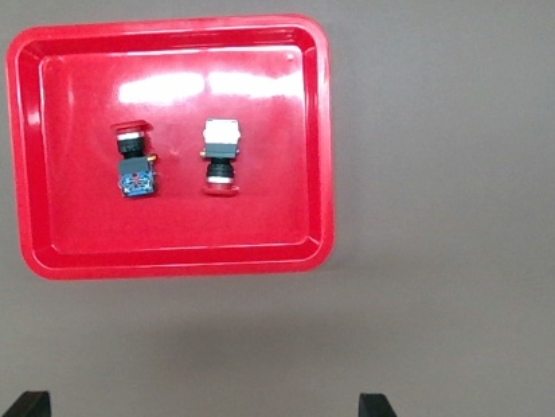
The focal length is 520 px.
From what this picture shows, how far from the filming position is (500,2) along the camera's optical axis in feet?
1.843

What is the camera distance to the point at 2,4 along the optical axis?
53.2 centimetres

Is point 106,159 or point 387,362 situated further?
point 387,362

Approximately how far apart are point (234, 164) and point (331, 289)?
17.5cm

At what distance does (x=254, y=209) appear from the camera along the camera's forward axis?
570 mm

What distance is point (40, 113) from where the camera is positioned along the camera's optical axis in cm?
54.3

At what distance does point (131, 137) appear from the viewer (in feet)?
1.723

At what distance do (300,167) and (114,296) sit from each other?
0.824ft

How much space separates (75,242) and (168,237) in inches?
4.07

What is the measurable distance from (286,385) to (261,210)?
7.95 inches

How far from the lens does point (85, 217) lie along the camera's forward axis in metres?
0.560

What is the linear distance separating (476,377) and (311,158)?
0.313 metres

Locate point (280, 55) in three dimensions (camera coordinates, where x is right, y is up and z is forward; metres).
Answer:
(0.002, 0.162, 0.553)

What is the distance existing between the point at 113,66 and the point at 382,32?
288 millimetres

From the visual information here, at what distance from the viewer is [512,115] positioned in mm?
575

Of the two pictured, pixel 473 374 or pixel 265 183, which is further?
pixel 473 374

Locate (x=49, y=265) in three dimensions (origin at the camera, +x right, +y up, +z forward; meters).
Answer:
(-0.243, -0.061, 0.536)

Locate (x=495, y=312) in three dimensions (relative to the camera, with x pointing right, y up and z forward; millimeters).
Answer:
(242, -116, 598)

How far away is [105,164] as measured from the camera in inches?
21.86

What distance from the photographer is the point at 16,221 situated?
21.93 inches
